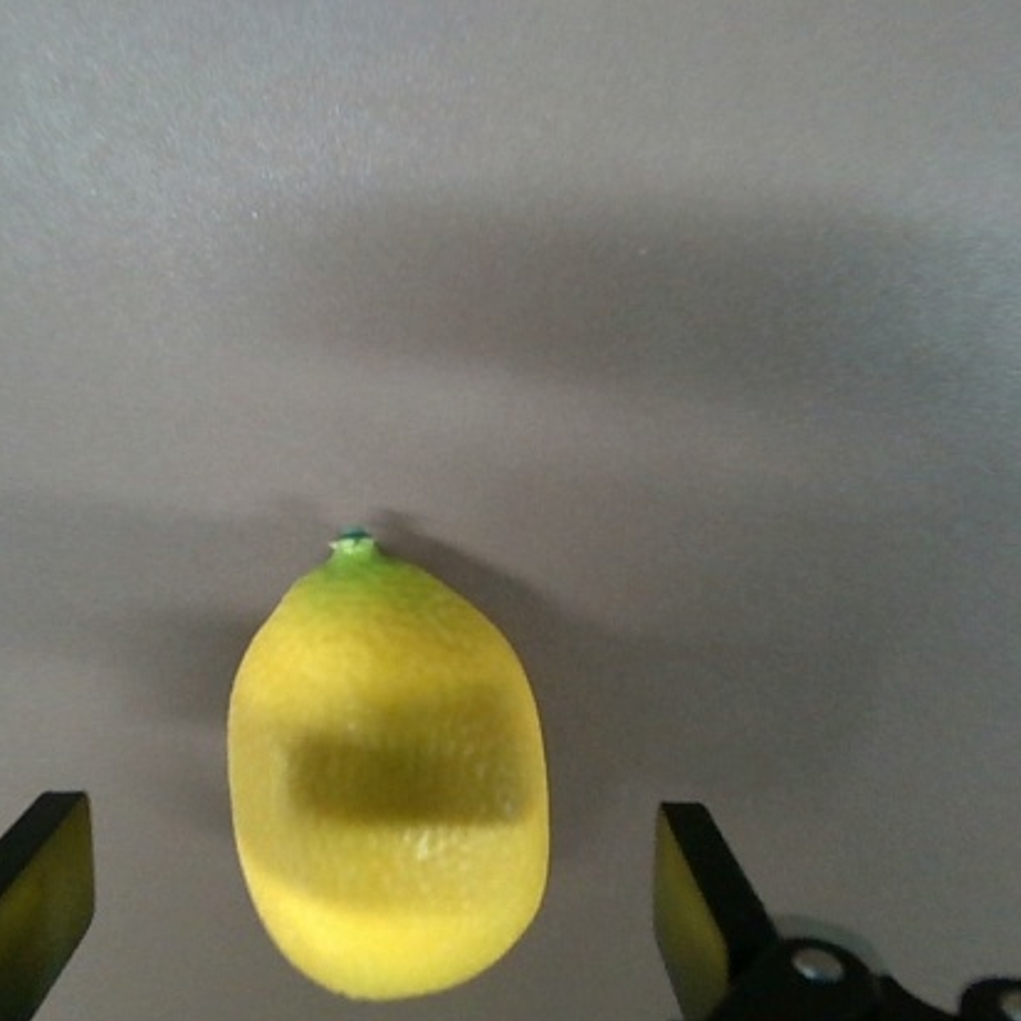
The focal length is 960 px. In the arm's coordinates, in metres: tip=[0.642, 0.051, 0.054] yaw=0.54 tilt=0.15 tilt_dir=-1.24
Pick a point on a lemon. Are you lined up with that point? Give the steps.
Lemon: at (389, 779)
Going straight down, the gripper lands at: (375, 847)
Error right in the picture ≈ 0.003 m
Error up in the picture ≈ 0.013 m
Picture right, in the arm's axes = (cos(yaw), sin(yaw)) = (cos(0.54), sin(0.54)) = (0.858, 0.514)
Picture up, in the arm's axes = (-sin(yaw), cos(yaw)) = (-0.514, 0.858)
Move = error right * picture right + error up * picture up = 0.003 * (0.858, 0.514) + 0.013 * (-0.514, 0.858) = (-0.004, 0.013) m
Target = tip + move = (0.642, 0.051) + (-0.004, 0.013) = (0.638, 0.064) m
Length of the move = sqrt((-0.004)^2 + 0.013^2) = 0.014 m
Lined up (within 0.02 m)? 0.014 < 0.02, so yes
